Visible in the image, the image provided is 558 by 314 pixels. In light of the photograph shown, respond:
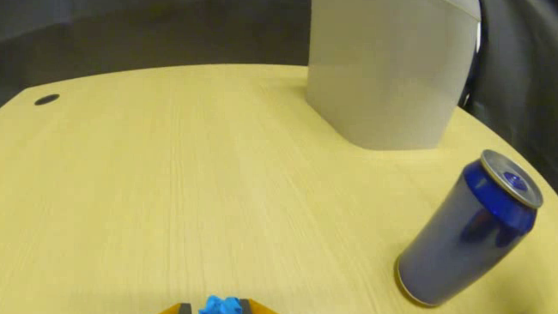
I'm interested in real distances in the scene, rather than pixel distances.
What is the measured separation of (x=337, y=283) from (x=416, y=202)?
0.526 ft

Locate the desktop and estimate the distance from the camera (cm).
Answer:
[143, 198], 22.8 cm

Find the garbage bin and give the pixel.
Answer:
[383,62]

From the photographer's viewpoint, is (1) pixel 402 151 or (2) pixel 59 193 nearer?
(2) pixel 59 193

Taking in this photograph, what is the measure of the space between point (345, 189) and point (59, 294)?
28.4cm

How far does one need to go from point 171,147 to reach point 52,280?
0.708 ft

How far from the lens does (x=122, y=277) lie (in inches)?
5.99

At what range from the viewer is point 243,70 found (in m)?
0.65

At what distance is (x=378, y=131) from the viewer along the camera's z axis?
35.6 cm

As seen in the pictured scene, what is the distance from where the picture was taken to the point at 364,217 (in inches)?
9.88

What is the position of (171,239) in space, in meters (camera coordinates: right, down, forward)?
(-0.082, 0.073, 0.192)

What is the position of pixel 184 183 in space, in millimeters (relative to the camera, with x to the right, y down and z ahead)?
(-93, 29, 257)

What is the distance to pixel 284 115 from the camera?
17.09 inches

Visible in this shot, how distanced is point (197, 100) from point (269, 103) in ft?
0.40

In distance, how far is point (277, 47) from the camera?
0.70 metres

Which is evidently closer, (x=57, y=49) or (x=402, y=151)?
(x=402, y=151)

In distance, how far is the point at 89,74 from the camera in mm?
586

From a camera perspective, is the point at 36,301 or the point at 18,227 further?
the point at 18,227

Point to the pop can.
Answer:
[464, 232]

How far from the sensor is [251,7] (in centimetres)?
61.5
